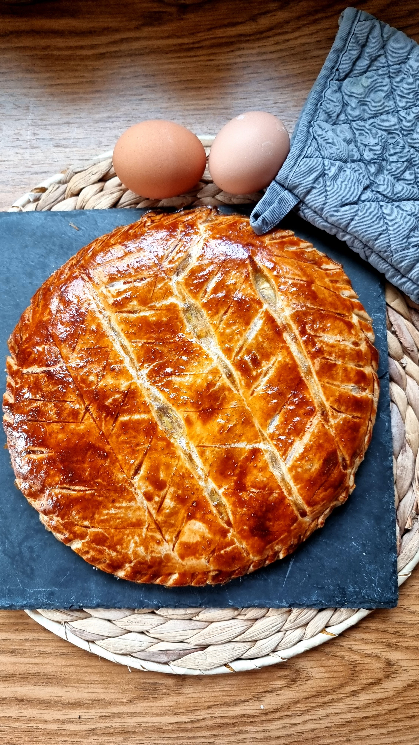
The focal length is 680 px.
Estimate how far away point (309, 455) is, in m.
0.387
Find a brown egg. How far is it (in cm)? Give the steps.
Pixel: (158, 159)
Edge pixels: (113, 156), (205, 162)
Apparent span = sqrt((205 - 113)**2 + (162 - 156)**2) = 92 px
Real span ~ 5.7 cm
Distance = focal length * real span / apparent span = 680 * 5.7 / 92 = 42.1 cm
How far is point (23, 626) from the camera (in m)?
0.436
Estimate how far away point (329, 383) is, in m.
0.395
